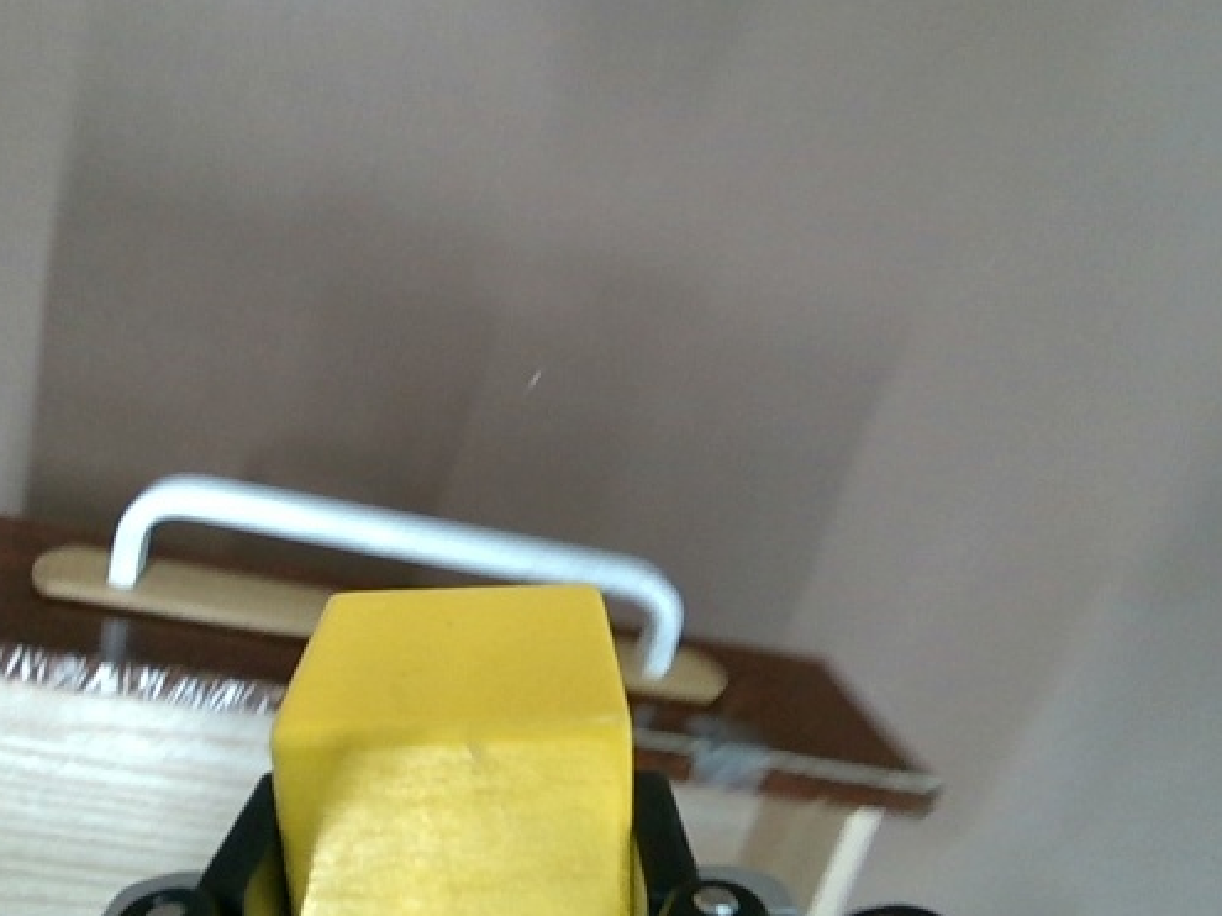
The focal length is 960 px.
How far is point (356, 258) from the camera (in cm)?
37.9
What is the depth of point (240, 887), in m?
0.12
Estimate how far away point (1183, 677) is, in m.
0.50
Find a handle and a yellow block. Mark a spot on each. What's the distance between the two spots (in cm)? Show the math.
Handle: at (270, 512), depth ≈ 26.2 cm
Yellow block: at (453, 729), depth ≈ 13.4 cm
Difference in the image plane ≈ 6.5 cm
Depth difference = 26.2 - 13.4 = 12.8 cm
Total distance = sqrt(difference in the image plane^2 + depth difference^2) = sqrt(6.5^2 + 12.8^2) = 14.4 cm
